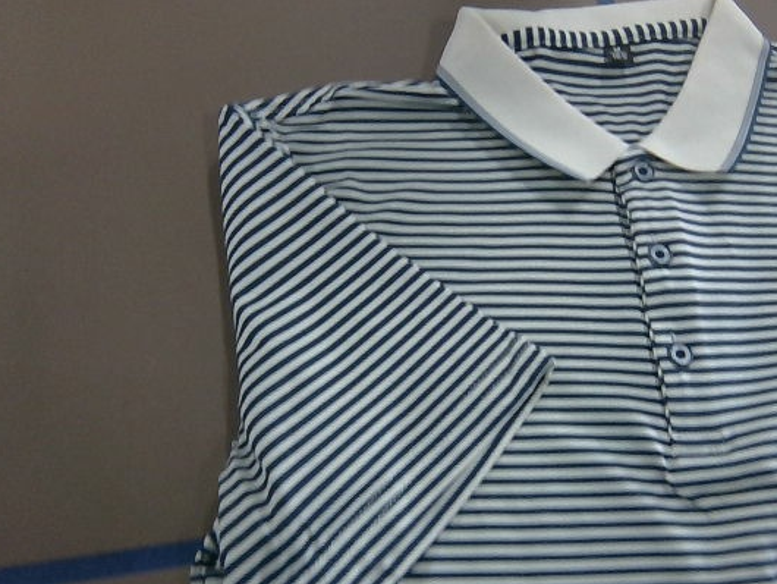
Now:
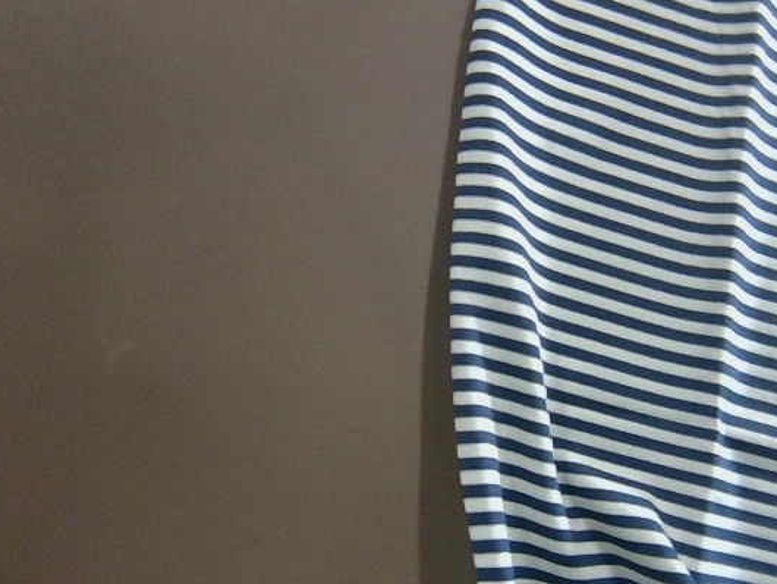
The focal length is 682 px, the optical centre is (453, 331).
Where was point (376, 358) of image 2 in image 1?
out of view
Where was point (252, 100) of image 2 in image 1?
out of view
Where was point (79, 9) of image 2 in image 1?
out of view
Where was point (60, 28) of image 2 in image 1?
out of view
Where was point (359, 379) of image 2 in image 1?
out of view
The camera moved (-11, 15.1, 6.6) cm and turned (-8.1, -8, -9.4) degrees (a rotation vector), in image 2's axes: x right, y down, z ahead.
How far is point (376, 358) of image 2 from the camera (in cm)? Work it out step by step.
In image 1: out of view, so can't triangulate
Depth by eye ≈ 18.2 cm
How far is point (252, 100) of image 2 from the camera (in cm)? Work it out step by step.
In image 1: out of view, so can't triangulate
Depth by eye ≈ 18.5 cm
